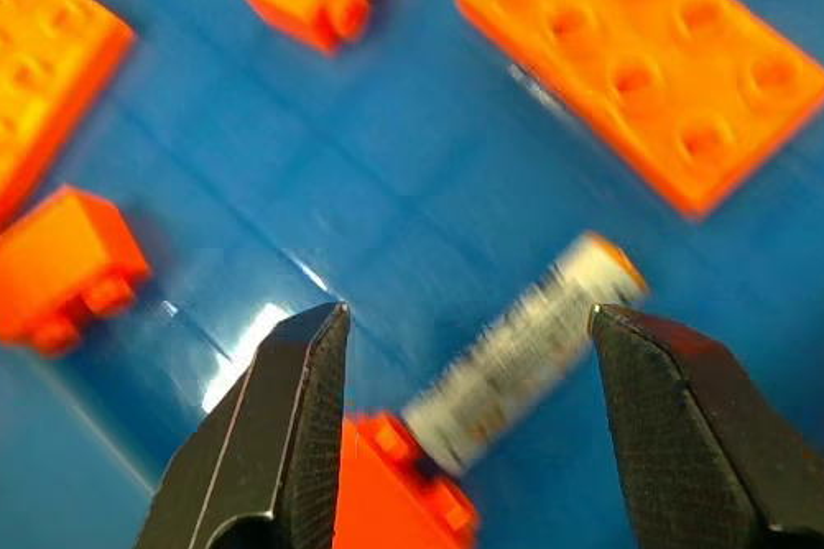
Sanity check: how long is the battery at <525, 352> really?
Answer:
0.053 m
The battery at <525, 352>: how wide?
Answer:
0.016 m
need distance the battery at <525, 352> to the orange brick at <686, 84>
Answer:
0.058 m
